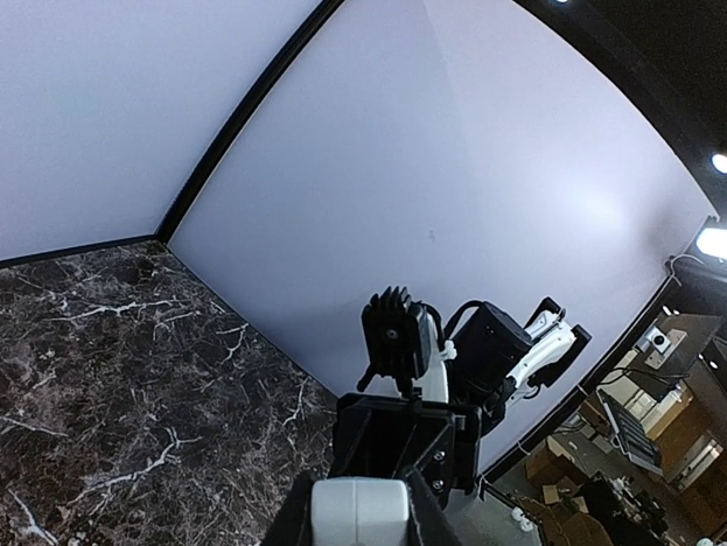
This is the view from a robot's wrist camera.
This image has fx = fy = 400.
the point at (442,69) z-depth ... 0.769 m
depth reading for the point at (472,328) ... 0.313 m
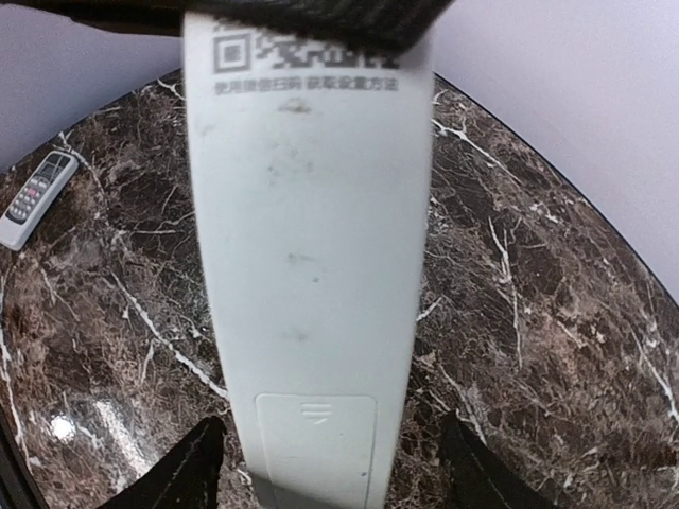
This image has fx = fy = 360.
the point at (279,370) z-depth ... 0.061 m
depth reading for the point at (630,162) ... 0.360 m
